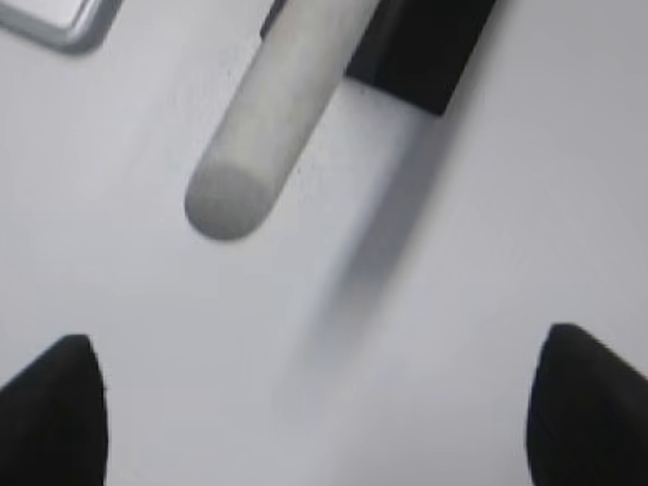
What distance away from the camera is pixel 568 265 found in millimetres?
311

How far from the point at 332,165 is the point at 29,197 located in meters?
0.117

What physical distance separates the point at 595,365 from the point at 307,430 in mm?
219

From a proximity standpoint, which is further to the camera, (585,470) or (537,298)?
(537,298)

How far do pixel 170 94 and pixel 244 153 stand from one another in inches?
6.37

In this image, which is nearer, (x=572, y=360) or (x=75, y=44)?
(x=572, y=360)

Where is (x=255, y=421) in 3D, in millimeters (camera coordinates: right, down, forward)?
(-26, 68, 312)

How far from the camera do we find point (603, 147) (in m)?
0.312

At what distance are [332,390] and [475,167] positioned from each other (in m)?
0.101

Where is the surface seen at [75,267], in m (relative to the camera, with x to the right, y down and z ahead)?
(-0.095, 0.009, 0.315)

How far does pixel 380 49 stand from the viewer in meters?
0.311

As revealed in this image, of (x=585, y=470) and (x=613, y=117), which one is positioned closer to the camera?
(x=585, y=470)

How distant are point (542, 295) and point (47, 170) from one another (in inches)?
7.70

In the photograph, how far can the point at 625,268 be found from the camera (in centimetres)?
31.1

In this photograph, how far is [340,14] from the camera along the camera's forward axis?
0.170 meters

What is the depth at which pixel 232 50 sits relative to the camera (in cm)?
31.6

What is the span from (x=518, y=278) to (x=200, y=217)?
16.7 centimetres

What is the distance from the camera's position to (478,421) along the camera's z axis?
12.21 inches

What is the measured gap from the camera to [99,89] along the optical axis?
0.317 metres

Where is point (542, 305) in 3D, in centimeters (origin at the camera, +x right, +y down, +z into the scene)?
(8.3, 2.4, 31.1)

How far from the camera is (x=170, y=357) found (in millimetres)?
313
